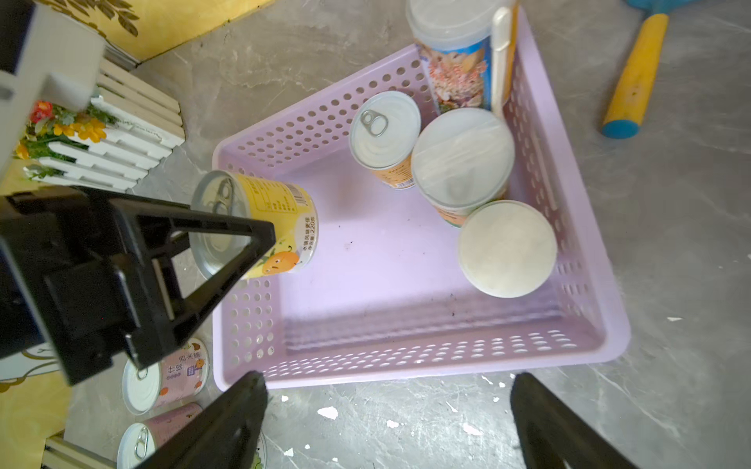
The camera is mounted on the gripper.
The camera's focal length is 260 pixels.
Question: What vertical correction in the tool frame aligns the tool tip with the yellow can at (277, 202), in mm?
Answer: up by 20 millimetres

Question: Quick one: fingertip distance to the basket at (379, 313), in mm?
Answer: about 202 millimetres

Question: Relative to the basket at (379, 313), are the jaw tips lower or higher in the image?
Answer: lower

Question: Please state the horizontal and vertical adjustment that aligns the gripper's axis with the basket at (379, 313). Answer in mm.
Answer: left by 5 millimetres, then down by 116 millimetres

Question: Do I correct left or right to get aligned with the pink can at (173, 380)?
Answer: left

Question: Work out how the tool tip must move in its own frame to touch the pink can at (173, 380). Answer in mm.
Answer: left by 266 millimetres, then down by 214 millimetres, then forward by 157 millimetres

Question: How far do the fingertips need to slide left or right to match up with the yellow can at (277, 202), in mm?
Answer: left by 80 millimetres

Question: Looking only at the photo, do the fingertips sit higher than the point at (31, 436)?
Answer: yes

